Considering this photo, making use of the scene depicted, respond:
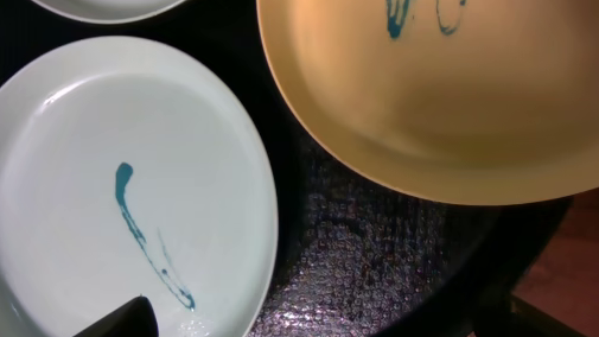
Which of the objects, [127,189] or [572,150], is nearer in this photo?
[572,150]

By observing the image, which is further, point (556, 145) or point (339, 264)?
point (339, 264)

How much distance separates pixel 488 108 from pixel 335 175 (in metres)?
0.07

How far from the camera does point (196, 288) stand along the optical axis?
19.2cm

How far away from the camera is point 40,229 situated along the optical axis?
0.703 feet

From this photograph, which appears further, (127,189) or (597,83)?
(127,189)

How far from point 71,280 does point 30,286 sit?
0.03m

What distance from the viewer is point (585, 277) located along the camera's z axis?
0.16m

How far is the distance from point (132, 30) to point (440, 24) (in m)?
0.16

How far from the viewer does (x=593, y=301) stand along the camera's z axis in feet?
0.52

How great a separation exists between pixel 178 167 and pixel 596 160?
0.17m

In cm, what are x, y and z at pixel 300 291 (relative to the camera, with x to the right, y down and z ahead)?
(0.1, 6.1, 18.8)

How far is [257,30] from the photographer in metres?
0.19

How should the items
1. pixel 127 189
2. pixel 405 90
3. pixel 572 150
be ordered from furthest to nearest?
pixel 127 189
pixel 405 90
pixel 572 150

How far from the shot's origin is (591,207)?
0.16 metres

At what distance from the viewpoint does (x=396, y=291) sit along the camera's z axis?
0.575 feet

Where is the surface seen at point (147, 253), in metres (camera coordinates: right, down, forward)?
(-0.079, 0.044, 0.200)

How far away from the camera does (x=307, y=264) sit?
0.19m

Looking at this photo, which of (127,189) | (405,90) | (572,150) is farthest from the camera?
(127,189)

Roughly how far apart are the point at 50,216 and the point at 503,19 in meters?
0.24

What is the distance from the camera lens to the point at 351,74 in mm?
172

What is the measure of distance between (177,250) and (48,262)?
0.08 metres

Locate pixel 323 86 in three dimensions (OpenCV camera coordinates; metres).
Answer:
(0.011, -0.037, 0.176)
